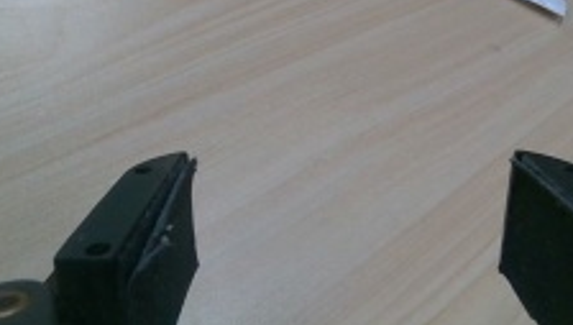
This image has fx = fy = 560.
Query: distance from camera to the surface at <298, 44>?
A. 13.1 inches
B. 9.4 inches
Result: B.
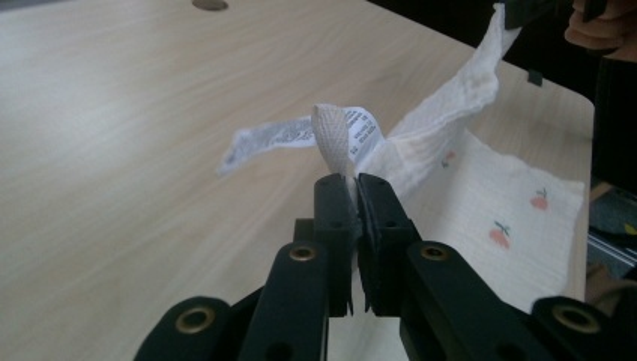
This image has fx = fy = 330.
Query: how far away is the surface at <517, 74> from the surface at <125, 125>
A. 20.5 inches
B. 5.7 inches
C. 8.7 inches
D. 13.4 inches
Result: A.
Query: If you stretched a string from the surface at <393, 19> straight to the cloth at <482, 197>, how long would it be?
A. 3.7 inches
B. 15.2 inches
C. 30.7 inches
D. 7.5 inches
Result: B.
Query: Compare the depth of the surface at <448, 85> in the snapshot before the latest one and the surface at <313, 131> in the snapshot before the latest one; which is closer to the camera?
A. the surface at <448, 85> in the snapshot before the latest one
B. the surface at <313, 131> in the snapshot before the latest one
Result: B.
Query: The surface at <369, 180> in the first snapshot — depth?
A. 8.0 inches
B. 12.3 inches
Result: A.
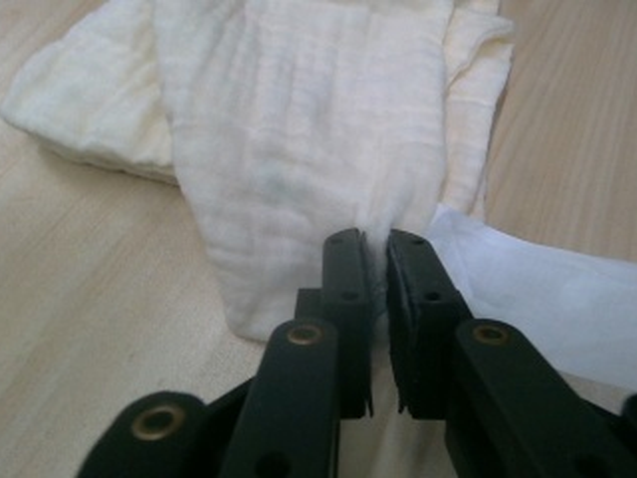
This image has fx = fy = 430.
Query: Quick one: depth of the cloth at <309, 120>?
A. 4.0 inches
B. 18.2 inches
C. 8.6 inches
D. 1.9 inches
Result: A.
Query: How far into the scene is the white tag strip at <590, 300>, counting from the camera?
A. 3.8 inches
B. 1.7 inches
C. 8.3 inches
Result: A.
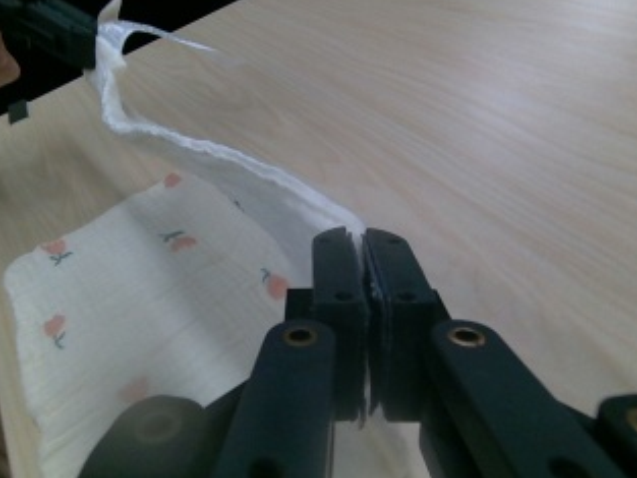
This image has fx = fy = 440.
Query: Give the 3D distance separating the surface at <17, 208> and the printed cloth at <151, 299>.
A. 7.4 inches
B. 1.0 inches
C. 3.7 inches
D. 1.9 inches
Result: A.
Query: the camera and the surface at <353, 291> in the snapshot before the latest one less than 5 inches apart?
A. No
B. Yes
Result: B.
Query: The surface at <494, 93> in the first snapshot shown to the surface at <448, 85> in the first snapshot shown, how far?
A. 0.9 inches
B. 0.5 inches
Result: A.
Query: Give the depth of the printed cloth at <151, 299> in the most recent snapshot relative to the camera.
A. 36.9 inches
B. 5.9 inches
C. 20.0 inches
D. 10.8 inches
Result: D.
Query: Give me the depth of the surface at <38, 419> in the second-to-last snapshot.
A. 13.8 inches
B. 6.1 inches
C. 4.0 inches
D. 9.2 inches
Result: C.
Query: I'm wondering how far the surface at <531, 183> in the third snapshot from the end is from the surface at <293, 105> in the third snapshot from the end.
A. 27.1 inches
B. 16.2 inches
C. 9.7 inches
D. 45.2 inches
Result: C.
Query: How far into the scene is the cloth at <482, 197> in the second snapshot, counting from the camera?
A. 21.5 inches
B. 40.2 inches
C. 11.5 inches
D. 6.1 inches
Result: C.
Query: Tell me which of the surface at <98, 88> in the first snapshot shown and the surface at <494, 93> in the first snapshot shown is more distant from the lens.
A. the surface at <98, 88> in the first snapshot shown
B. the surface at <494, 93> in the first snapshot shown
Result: B.
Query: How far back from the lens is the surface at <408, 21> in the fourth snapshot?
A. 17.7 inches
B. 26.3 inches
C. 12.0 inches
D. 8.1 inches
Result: A.
